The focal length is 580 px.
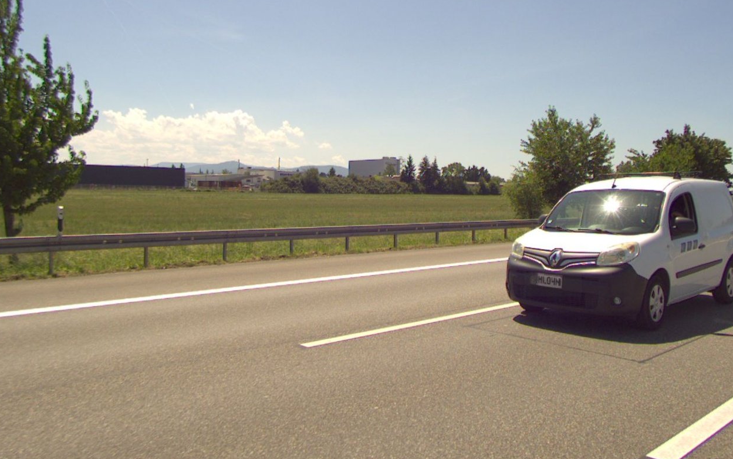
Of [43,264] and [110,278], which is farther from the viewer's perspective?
[43,264]

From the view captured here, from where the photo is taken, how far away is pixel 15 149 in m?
15.2

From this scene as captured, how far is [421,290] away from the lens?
9.56 metres

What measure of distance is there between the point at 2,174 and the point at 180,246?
489 cm

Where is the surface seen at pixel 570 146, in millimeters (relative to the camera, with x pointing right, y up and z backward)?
(12014, 4684, -34381)

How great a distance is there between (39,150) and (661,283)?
590 inches

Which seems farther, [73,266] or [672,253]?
[73,266]

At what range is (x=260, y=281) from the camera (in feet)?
34.6

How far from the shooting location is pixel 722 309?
317 inches

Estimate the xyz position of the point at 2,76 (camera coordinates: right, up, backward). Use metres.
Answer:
(-10.23, 4.13, -15.93)

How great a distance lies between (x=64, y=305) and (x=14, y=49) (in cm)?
1053

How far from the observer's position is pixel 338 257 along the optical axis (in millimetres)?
14649

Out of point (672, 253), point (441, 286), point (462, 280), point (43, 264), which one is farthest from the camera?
point (43, 264)

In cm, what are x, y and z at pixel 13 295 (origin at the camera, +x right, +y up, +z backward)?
(-543, -97, -889)

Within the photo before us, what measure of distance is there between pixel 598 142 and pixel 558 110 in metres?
3.36

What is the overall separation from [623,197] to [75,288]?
336 inches

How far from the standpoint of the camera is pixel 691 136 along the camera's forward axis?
4835 cm

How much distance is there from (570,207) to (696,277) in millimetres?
1796

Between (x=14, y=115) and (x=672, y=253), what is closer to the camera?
(x=672, y=253)

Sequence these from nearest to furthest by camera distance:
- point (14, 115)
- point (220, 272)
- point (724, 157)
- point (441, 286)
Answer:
1. point (441, 286)
2. point (220, 272)
3. point (14, 115)
4. point (724, 157)

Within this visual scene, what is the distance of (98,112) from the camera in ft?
56.9

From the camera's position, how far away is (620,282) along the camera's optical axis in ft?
22.0

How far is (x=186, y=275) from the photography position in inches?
449
